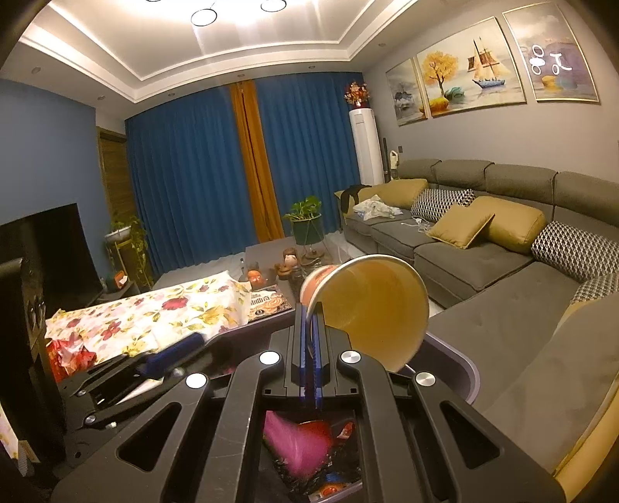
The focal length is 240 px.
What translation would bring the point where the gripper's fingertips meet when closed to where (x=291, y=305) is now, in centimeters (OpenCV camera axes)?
(-7.6, 19.0, 90.9)

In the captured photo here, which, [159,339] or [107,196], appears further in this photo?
[107,196]

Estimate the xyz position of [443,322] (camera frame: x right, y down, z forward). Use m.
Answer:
(0.488, 0.250, 0.740)

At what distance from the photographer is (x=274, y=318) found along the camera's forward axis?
30.0 cm

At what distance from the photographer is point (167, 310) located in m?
0.477

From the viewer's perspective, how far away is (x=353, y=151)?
3.224 metres

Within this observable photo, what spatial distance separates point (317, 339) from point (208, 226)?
130.37 inches

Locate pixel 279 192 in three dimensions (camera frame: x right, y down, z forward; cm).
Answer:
(-39.5, -83.7, 318.6)

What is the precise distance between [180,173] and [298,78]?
83.83 inches

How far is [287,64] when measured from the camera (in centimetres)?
238.9

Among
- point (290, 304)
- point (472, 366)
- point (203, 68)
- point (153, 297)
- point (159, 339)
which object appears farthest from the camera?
point (203, 68)

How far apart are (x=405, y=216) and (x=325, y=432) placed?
209.1cm

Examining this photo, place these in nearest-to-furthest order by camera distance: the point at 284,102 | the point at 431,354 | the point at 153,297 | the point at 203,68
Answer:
the point at 431,354 → the point at 153,297 → the point at 203,68 → the point at 284,102

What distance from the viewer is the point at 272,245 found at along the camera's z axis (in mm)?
1964

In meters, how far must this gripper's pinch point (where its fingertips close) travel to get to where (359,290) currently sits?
0.044

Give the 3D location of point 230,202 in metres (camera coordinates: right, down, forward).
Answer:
(-1.045, -0.689, 3.078)

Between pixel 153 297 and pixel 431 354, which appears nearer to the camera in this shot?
pixel 431 354

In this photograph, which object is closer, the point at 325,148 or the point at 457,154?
the point at 457,154

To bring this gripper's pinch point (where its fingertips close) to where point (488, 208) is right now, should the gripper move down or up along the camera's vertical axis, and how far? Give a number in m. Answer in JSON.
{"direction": "up", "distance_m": 0.339}

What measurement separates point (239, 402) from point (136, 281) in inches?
101.13

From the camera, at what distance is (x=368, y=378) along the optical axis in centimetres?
6.7

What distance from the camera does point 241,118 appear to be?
2792 millimetres

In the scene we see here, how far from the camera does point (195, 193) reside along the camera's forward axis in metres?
2.925

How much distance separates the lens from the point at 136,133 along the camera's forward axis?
245.6 cm

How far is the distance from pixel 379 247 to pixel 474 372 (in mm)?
1921

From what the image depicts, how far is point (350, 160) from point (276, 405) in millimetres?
3528

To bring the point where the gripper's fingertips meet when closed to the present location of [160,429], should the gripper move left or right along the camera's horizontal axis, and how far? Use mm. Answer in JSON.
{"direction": "left", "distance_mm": 44}
